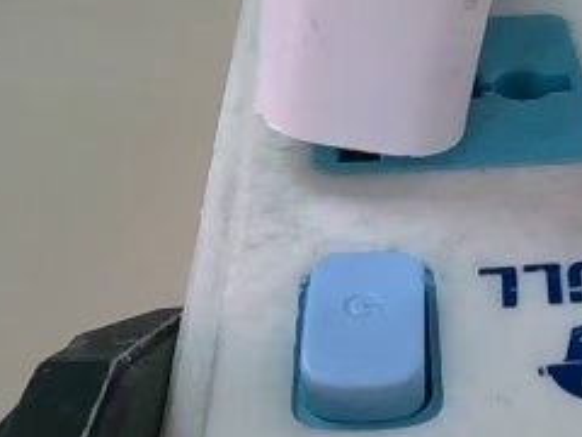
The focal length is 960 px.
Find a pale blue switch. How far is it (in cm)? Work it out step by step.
Position in the image: (367, 299)
Opposite edges: (301, 338), (425, 338)
Size in pixels = 425 - 301 = 124 px
Real size ≈ 1.0 cm
Distance = focal length × real size / size in pixels = 960 × 1.0 / 124 = 7.7 cm
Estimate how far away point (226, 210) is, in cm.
9.7
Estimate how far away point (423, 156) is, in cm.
9.9
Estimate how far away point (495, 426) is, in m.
0.08
